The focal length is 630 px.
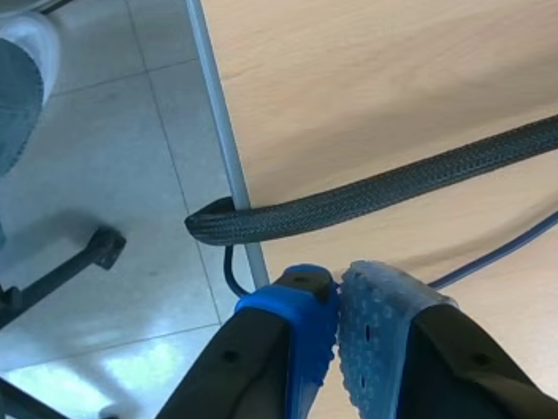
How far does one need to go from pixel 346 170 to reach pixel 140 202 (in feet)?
2.602

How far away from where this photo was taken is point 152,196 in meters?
1.057

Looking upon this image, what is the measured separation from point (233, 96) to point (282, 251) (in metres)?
0.082

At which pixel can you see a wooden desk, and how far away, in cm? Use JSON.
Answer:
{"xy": [449, 51], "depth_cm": 30.1}

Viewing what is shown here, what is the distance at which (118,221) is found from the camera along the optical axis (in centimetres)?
107.1

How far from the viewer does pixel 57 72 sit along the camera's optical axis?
1.011 meters

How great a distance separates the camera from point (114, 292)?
43.58 inches

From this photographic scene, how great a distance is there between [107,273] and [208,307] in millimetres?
188

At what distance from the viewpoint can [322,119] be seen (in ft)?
1.013

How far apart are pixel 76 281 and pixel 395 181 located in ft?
3.035

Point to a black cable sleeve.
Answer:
(482, 161)

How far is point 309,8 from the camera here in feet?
0.975

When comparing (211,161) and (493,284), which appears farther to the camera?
(211,161)

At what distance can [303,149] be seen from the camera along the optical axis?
0.313 metres

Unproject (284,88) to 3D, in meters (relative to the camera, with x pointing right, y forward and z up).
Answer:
(0.003, 0.306, 0.058)

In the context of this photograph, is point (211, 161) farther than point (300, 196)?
Yes

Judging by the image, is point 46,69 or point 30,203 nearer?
point 46,69

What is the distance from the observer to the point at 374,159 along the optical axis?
1.028 ft

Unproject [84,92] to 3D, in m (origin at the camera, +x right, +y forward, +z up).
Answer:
(-0.311, 1.019, 0.185)
